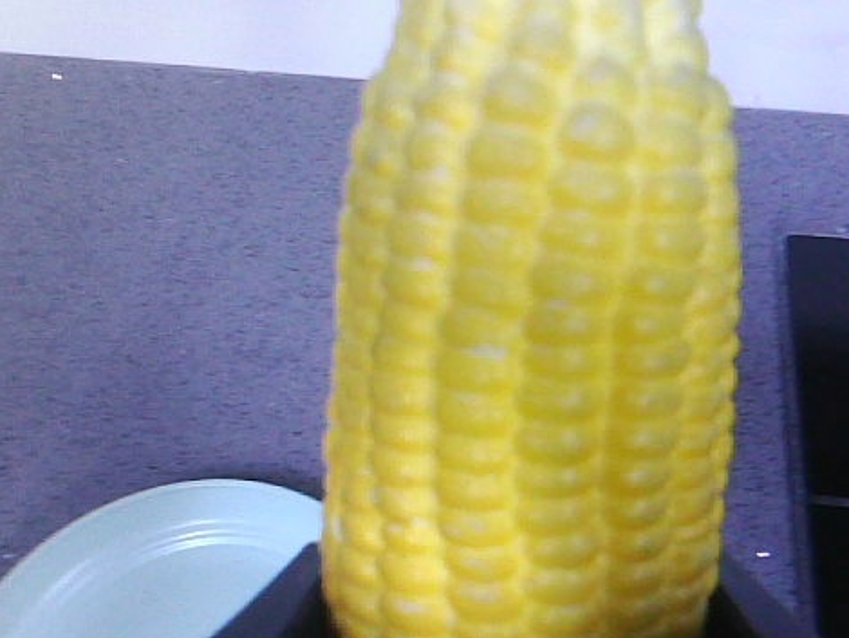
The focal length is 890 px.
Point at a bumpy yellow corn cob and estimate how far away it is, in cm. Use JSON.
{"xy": [528, 438], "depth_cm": 8.8}
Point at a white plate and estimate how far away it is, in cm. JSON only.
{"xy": [127, 588], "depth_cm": 39.6}
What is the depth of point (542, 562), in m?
0.090
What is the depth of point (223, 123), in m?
0.568
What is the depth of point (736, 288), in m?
0.097
